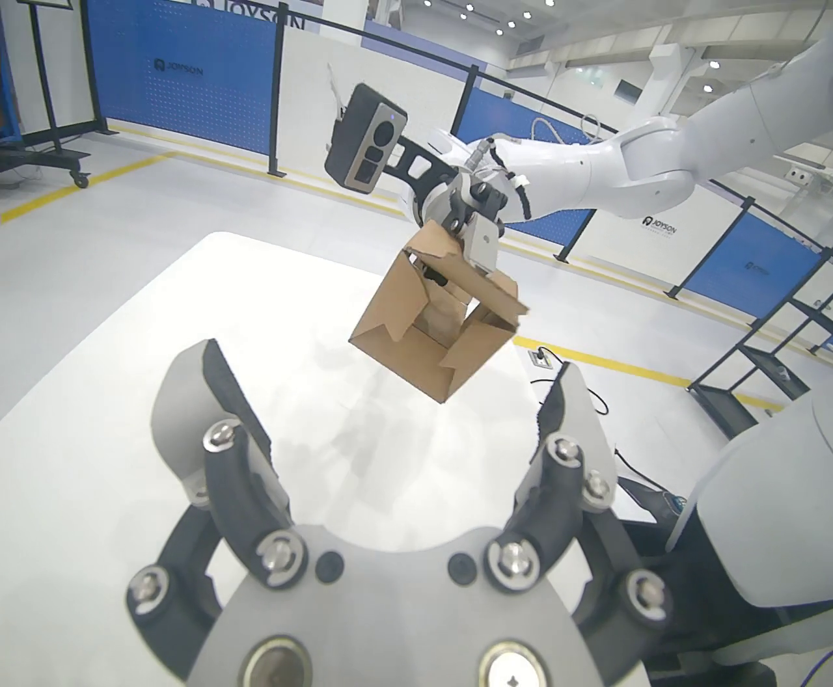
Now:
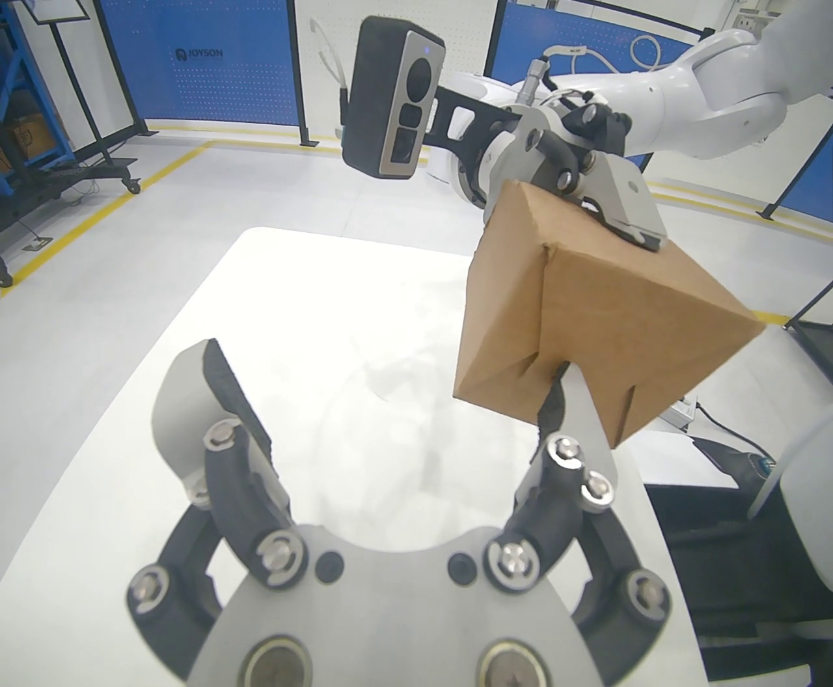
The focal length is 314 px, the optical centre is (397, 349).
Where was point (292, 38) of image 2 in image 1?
[275, 74]
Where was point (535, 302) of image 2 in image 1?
moved
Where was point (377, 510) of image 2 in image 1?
[333, 517]
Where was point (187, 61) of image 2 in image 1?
[165, 72]
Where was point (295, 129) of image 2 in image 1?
[265, 157]
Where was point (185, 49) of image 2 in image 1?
[164, 60]
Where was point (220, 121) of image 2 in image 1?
[188, 135]
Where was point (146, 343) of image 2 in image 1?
[64, 344]
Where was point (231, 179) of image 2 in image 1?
[190, 191]
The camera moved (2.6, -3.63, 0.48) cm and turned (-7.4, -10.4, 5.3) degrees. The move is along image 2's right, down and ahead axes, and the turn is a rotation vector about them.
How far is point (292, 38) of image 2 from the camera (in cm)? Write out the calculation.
Same point in image 1: (275, 74)
Lens distortion: too large to triangulate
Depth ≈ 212.1 cm
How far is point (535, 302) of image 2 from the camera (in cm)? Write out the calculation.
Same point in image 1: it moved, so can't triangulate
Depth ≈ 10.4 cm
